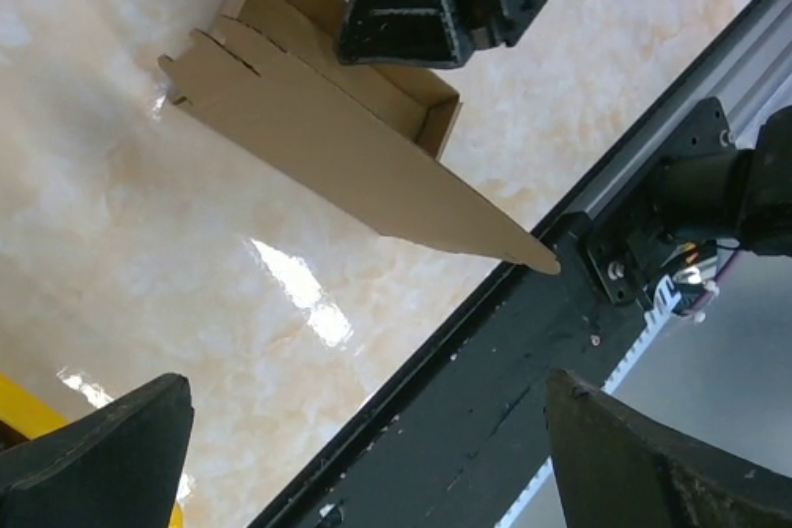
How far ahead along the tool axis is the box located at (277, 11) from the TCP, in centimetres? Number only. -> 22.6
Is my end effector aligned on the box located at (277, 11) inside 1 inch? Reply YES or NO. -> NO
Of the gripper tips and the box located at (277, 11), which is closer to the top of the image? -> the box located at (277, 11)
